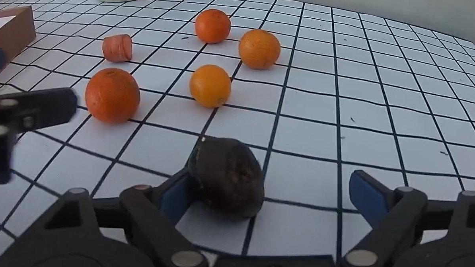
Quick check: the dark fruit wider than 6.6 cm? no
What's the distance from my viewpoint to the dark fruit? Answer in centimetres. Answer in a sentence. I'd say 12.3 cm.
